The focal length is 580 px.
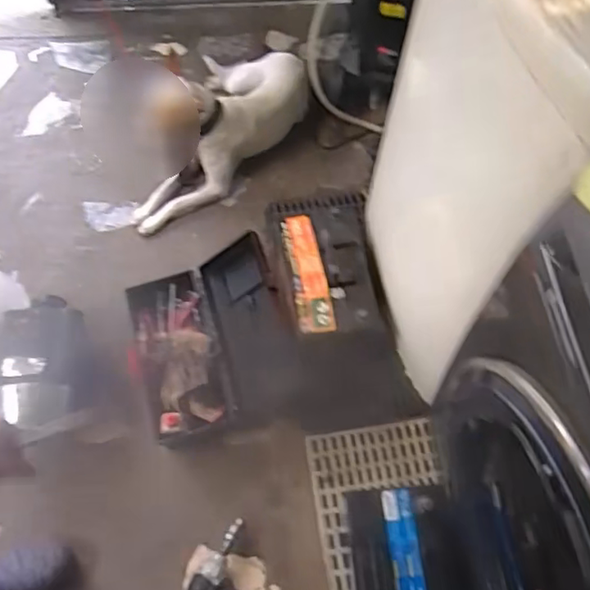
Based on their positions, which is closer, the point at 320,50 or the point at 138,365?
the point at 138,365

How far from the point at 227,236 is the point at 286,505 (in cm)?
67.7

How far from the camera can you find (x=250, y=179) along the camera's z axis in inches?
61.55

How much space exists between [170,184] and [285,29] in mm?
741

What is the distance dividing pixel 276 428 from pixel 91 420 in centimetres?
38.6

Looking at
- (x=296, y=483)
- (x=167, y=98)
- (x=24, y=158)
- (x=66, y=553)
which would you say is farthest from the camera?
(x=24, y=158)

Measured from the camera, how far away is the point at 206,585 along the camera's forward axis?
107.3cm

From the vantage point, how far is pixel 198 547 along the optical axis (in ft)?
3.704

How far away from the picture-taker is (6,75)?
70.88 inches

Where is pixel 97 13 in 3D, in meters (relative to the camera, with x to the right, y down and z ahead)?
(-0.647, -0.924, 1.921)

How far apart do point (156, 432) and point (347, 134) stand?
38.27 inches

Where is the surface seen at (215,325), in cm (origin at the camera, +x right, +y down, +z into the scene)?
(-17.7, 6.8, 129.4)

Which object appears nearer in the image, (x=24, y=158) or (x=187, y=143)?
(x=187, y=143)

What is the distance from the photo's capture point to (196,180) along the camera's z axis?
1.555 m

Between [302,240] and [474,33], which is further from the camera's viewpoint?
[302,240]

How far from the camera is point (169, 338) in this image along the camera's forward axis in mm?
1270

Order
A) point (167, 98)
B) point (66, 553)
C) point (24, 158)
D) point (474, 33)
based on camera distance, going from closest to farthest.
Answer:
point (474, 33) → point (66, 553) → point (167, 98) → point (24, 158)

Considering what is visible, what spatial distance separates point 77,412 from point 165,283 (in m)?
0.337

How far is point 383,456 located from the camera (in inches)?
47.61

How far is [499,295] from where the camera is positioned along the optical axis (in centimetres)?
109.8

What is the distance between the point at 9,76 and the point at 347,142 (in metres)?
1.069

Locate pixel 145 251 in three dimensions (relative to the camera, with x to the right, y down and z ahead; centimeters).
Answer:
(-37.8, -11.1, 147.9)

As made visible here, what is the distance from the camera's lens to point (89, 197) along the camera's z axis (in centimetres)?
155.2
